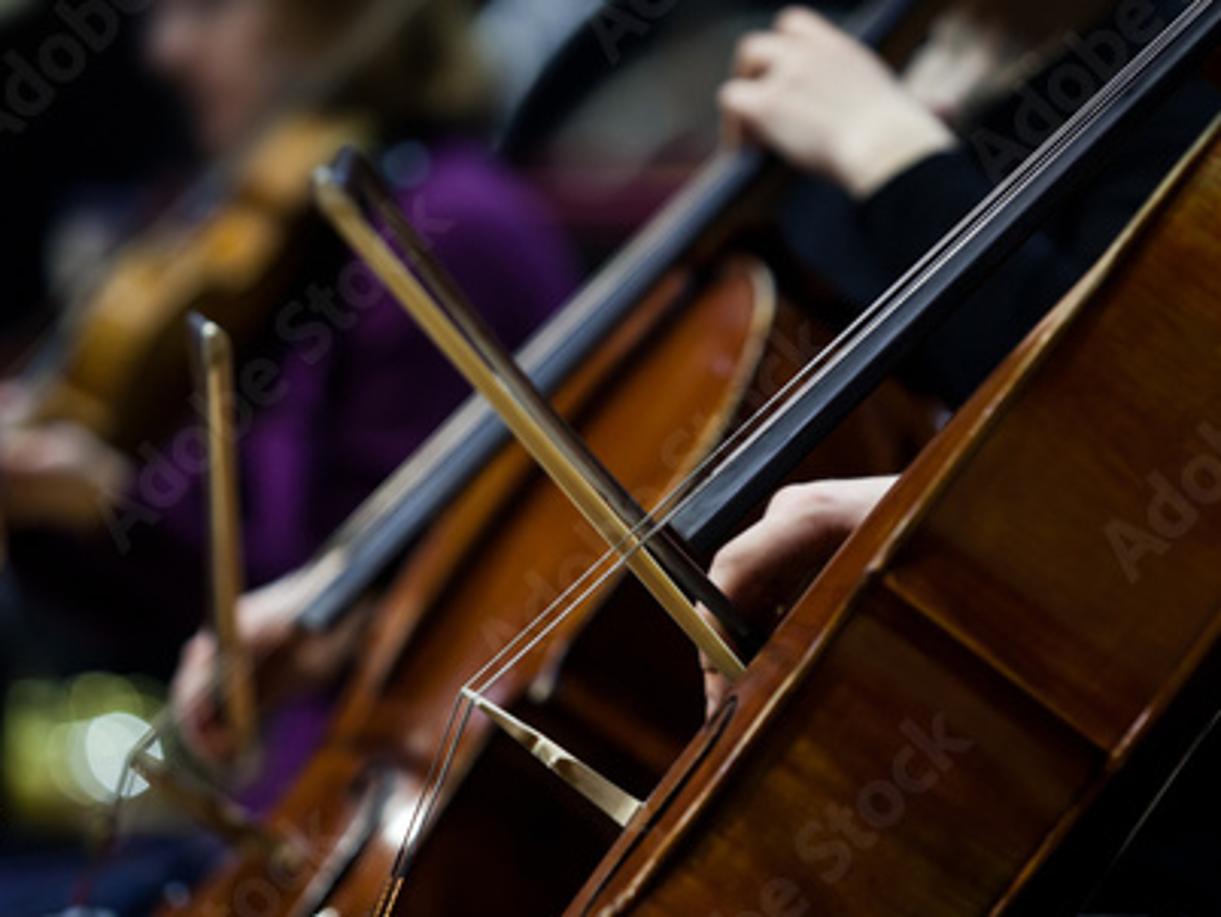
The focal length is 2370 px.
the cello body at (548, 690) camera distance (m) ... 1.45
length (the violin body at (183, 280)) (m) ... 0.35
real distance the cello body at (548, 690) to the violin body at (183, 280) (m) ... 0.74
